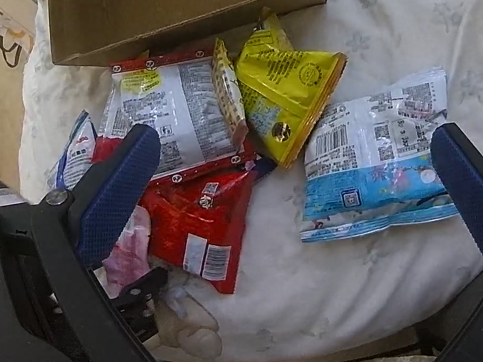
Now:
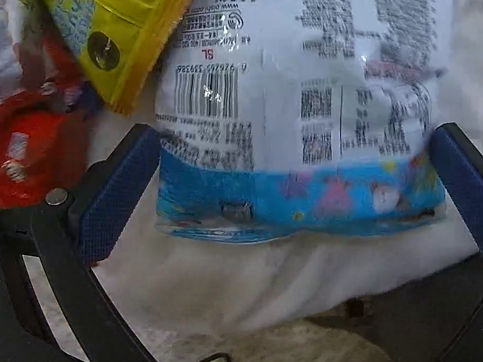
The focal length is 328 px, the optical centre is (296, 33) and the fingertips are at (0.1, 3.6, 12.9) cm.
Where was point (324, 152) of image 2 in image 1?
[390, 154]
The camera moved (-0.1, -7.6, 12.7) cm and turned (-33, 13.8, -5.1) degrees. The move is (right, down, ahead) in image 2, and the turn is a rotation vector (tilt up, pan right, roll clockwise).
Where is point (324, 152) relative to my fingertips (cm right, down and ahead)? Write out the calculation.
Match in image 1: (390, 154)
Lens distortion: too large to triangulate
Depth: about 9.8 cm
Right of the camera: about 0.9 cm
Down from the camera: about 3.7 cm
From the fingertips = (right, down, depth) - fingertips = (0.9, 3.7, 9.8) - (0.1, 3.6, 12.9) = (0.8, 0.1, -3.1) cm
Would the fingertips close on that exact spot? maybe
